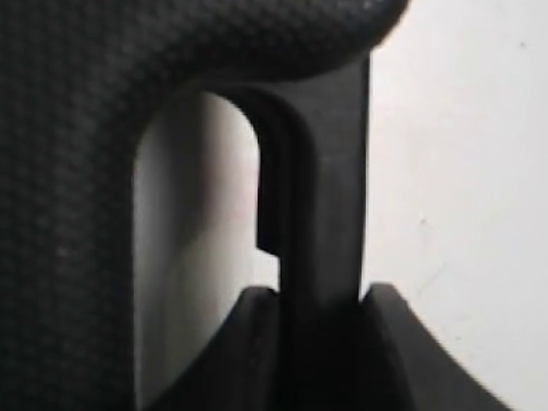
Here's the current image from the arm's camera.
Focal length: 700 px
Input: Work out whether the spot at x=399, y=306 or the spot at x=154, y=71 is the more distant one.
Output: The spot at x=399, y=306.
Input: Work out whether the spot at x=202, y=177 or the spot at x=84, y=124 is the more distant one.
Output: The spot at x=202, y=177.
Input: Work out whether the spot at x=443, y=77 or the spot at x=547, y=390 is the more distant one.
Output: The spot at x=547, y=390.
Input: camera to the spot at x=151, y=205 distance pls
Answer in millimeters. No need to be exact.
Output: 143 millimeters.
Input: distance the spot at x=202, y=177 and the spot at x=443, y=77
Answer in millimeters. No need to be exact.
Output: 63 millimeters.
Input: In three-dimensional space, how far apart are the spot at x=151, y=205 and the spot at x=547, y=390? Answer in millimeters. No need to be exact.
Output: 123 millimeters.
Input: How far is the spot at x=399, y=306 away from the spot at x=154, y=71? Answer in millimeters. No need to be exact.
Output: 54 millimeters.
